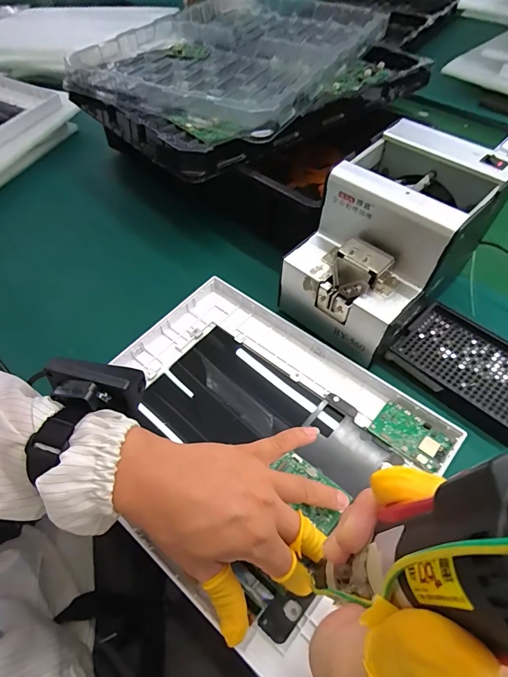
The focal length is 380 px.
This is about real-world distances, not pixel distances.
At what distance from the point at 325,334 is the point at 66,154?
2.095ft

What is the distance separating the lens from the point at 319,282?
1.240ft

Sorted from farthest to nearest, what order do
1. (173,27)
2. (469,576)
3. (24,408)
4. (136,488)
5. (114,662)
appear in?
1. (173,27)
2. (114,662)
3. (24,408)
4. (136,488)
5. (469,576)

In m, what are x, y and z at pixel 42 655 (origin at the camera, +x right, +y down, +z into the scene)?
(-0.174, 0.262, 0.281)

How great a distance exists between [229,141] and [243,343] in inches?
9.36

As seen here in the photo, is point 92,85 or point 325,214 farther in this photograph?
point 92,85

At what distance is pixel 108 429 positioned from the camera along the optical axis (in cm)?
23.8

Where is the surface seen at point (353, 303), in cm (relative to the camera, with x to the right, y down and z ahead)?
(9.0, -3.0, 36.3)

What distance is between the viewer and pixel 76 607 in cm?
42.2

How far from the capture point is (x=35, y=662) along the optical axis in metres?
0.271

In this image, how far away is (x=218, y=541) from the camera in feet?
0.735

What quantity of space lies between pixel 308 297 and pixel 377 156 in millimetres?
157

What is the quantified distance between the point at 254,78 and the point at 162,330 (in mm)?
431

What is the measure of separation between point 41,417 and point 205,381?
1077 millimetres

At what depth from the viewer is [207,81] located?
23.18 inches

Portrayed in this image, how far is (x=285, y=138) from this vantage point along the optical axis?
0.516 metres

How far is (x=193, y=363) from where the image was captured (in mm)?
1284

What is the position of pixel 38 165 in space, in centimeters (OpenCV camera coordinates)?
(-40.3, -31.9, 71.1)

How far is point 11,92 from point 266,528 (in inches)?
40.83

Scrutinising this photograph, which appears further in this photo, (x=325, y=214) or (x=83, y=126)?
(x=83, y=126)

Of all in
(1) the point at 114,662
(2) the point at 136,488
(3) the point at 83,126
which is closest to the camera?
(2) the point at 136,488

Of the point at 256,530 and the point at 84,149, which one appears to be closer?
the point at 256,530

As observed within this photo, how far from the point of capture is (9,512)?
230 millimetres
